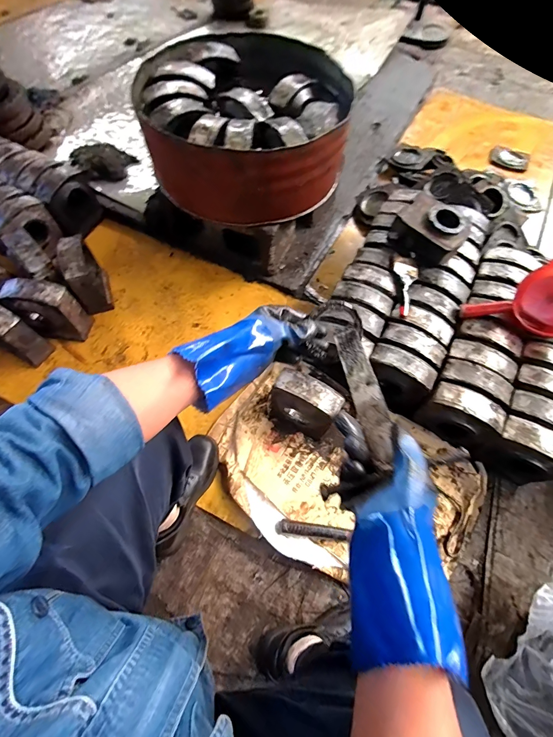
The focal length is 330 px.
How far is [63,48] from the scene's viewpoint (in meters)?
1.555

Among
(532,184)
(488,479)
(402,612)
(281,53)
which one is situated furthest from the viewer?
(532,184)

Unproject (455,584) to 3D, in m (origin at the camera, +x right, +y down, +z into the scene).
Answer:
(0.387, 0.467, 0.710)

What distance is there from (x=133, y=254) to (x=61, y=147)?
26.59 inches

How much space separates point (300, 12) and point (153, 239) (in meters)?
1.625

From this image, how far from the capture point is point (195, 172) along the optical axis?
786 mm

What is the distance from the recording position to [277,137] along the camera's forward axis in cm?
77.2

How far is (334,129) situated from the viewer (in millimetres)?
764

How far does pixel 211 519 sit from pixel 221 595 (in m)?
0.150

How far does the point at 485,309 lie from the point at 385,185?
2.078 ft

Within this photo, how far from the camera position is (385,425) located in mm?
377

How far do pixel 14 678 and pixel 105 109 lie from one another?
180.0 centimetres

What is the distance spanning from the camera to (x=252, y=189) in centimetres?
78.2

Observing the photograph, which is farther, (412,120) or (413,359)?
(412,120)

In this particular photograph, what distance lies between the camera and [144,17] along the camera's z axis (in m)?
1.626

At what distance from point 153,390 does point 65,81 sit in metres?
1.851

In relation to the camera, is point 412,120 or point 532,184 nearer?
point 532,184

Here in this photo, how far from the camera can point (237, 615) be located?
68.2 centimetres

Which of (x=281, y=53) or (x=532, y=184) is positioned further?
(x=532, y=184)

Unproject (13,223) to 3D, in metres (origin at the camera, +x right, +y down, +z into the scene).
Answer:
(-0.752, -0.414, 0.940)

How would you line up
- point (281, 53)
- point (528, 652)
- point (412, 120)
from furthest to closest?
1. point (412, 120)
2. point (281, 53)
3. point (528, 652)

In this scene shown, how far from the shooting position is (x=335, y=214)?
1.141 metres

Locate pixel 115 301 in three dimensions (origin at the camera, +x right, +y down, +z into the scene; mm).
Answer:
(-495, -207, 1012)
